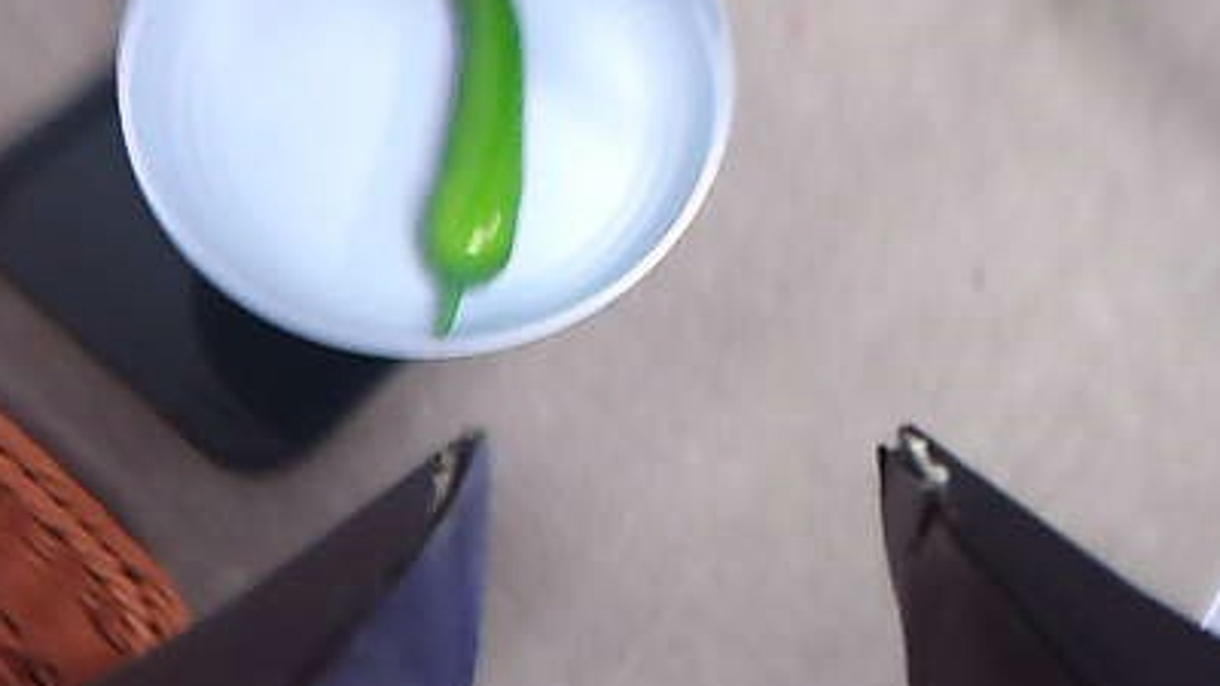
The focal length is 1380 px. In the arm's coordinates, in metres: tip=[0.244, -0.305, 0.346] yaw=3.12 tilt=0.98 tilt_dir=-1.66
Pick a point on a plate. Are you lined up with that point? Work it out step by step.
Plate: pixel (269, 47)
Going straight down, the gripper lands: below the picture
Error right in the picture: about -0.124 m
Error up in the picture: about 0.276 m
Picture right, in the arm's axes = (cos(yaw), sin(yaw)) = (cos(3.12), sin(3.12)) = (-1.000, 0.022)
Picture up, in the arm's axes = (-sin(yaw), cos(yaw)) = (-0.022, -1.000)
Move = error right * picture right + error up * picture up = -0.124 * (-1.000, 0.022) + 0.276 * (-0.022, -1.000) = (0.118, -0.279) m
New position = tip + move = (0.244, -0.305) + (0.118, -0.279) = (0.362, -0.584) m
Distance to move = sqrt(0.118^2 + (-0.279)^2) = 0.303 m
Lined up (within 0.02 m)? 0.303 >= 0.02, so no
